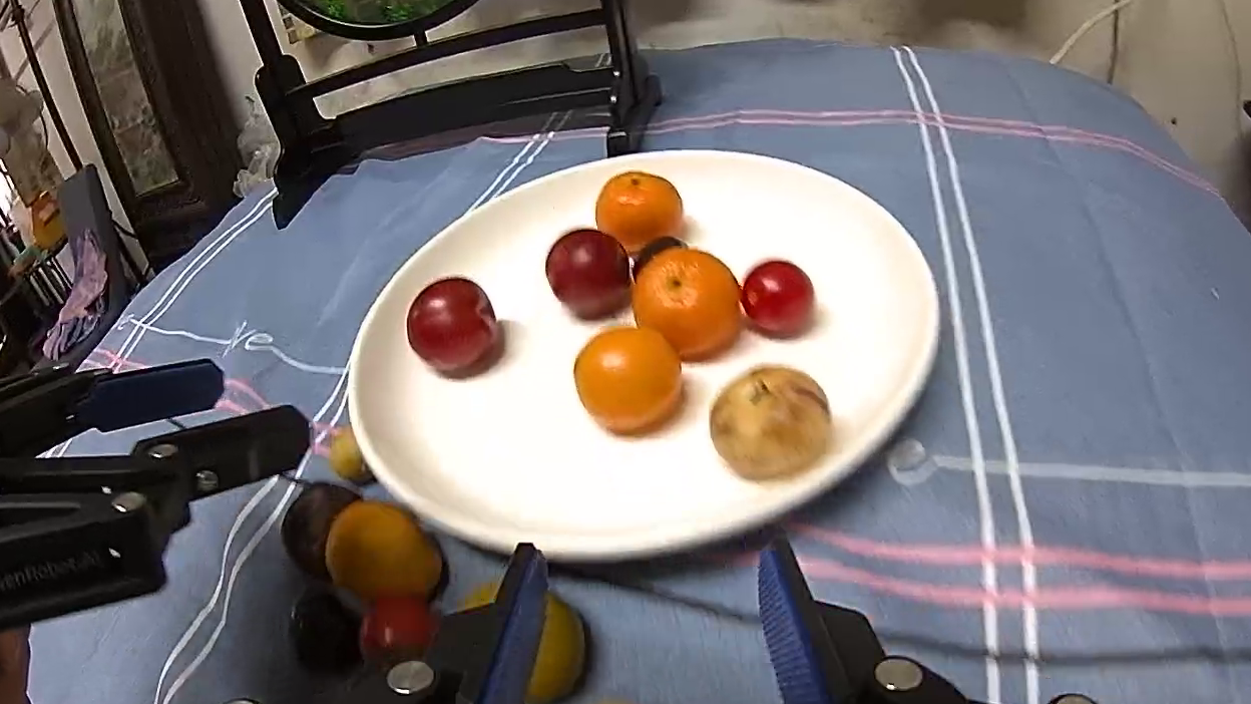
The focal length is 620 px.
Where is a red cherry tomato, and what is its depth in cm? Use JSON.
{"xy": [779, 298], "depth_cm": 24.3}
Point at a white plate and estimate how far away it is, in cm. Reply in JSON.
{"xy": [501, 456], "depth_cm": 23.9}
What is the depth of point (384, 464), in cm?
20.7
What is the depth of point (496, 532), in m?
0.18
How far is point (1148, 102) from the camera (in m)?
0.73
